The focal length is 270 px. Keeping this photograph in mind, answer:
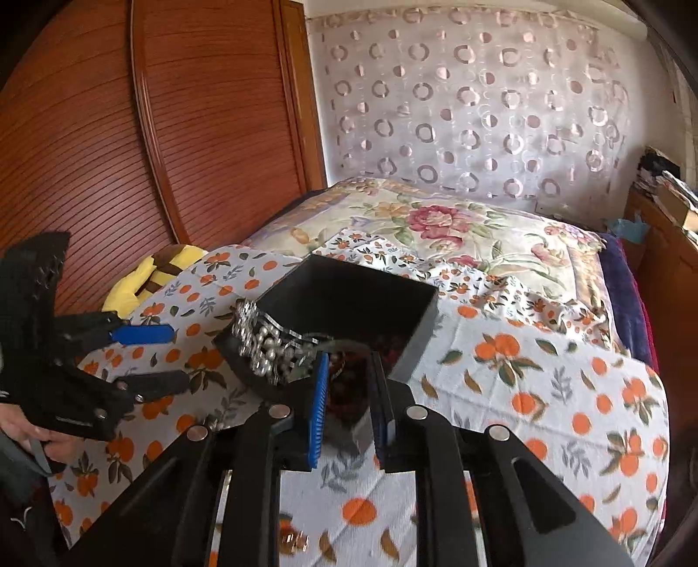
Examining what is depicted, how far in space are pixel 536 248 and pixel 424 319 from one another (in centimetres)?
89.5

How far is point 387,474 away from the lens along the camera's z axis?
14.6 cm

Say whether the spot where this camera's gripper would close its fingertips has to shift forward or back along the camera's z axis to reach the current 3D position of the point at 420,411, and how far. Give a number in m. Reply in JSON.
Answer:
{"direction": "back", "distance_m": 0.053}

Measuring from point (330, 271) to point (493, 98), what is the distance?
185.6cm

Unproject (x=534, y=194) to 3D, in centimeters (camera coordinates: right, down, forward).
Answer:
(131.5, -69.9, 146.0)

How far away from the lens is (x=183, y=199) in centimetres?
76.1

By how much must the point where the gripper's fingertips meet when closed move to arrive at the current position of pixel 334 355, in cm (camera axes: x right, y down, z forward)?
(-1.1, 1.2, 8.3)

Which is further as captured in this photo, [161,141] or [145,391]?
[161,141]

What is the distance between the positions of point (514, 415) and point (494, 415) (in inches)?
0.69

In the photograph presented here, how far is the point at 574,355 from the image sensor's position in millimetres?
182

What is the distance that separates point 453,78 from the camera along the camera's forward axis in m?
1.256

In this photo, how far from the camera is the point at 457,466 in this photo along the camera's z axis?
5.3cm

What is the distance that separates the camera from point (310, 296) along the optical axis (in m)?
0.261

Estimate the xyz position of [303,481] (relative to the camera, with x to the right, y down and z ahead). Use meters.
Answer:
(-0.029, 0.126, 0.148)

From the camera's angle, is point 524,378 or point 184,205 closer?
point 524,378

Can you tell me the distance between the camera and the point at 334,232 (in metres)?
0.962

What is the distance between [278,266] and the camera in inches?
14.00

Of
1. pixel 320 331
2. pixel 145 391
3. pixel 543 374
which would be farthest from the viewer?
pixel 320 331

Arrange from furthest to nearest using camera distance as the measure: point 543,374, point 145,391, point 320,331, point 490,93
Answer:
point 490,93
point 320,331
point 543,374
point 145,391

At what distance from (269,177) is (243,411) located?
111.4 centimetres

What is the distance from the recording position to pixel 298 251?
846 millimetres

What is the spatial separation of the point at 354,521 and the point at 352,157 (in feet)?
7.514

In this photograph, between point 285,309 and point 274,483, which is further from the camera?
point 285,309

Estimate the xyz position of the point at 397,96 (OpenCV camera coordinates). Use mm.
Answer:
(360, -1425, 1527)

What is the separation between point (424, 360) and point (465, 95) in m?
1.896

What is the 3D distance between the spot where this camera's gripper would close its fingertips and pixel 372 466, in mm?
83

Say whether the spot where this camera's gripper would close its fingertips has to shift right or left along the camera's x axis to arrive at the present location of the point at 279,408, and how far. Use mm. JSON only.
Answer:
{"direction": "left", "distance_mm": 22}
